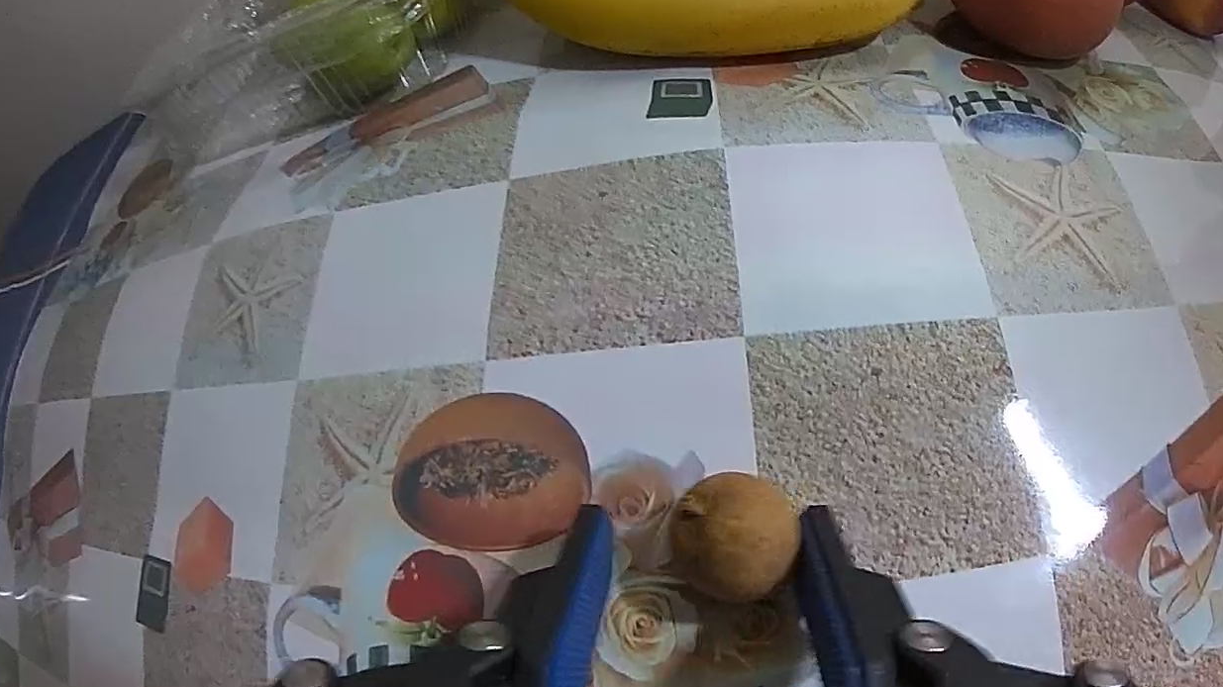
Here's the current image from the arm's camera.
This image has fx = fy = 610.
**Quick check: width of the small brown fruit at x=735, y=537?**
A grasp on the small brown fruit at x=735, y=537 requires a jaw opening of about 2.5 cm.

**Can you tell how far the table at x=865, y=220 is from the camera?**
The camera's distance to the table at x=865, y=220 comes out to 16.0 cm.

**Estimate the real-world distance between the table at x=865, y=220 and the small brown fruit at x=735, y=537.**
Going straight from the table at x=865, y=220 to the small brown fruit at x=735, y=537 covers 9.6 cm.

